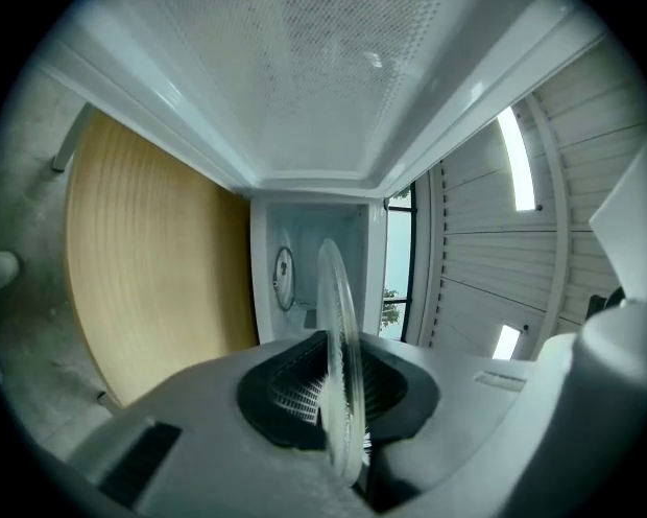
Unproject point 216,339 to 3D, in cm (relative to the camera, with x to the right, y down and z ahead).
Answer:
(-16.4, 12.4, 19.9)

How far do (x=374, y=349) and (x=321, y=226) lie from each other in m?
0.48

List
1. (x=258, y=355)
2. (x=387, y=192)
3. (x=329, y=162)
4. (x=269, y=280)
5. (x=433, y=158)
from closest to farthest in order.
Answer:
(x=258, y=355)
(x=433, y=158)
(x=329, y=162)
(x=387, y=192)
(x=269, y=280)

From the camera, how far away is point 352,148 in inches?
5.28

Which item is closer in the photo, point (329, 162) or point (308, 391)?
point (308, 391)

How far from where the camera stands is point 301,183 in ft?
0.69

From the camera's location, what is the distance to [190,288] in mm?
153

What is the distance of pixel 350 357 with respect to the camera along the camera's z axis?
8.8 cm

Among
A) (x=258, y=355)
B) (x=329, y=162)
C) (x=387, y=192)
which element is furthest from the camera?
(x=387, y=192)

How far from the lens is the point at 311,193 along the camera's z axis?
0.24 m

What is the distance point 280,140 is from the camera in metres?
0.12

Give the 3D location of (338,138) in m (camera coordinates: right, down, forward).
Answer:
(0.013, -0.107, 0.119)

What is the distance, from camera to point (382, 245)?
0.876 ft

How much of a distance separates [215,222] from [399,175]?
0.794 ft

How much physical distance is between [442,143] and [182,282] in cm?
27.8

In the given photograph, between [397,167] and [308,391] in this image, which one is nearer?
[308,391]

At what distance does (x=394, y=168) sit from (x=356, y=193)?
3.77 inches

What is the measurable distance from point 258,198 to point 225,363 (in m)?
0.25

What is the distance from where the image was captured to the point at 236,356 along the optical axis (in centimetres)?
6.8

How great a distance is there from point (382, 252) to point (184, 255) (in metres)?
0.29

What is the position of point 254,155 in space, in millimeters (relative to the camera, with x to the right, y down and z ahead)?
(-72, -107, 138)

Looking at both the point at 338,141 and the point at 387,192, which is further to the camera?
the point at 387,192

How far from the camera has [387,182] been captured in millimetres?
177
